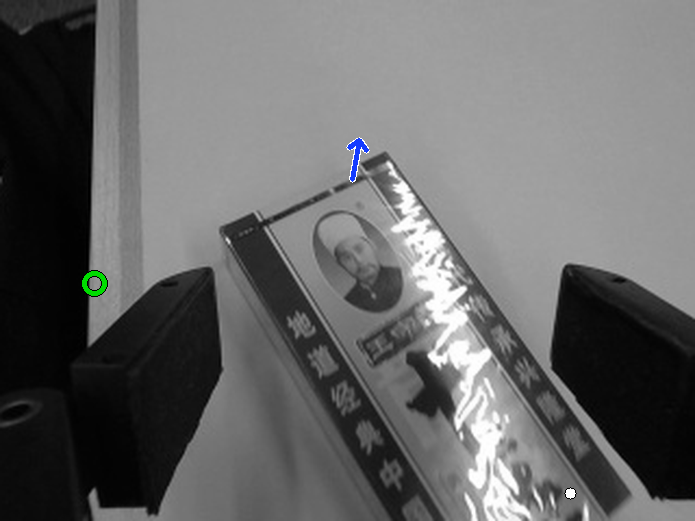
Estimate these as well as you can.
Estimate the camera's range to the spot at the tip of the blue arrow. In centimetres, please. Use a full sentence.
From the lens, the spot at the tip of the blue arrow is about 17.9 centimetres away.

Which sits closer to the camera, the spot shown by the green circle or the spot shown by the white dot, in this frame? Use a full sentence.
When the spot shown by the green circle and the spot shown by the white dot are compared by distance to the camera, the closer is the spot shown by the white dot.

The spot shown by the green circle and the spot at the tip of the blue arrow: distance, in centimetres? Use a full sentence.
The distance from the spot shown by the green circle to the spot at the tip of the blue arrow is 10.6 centimetres.

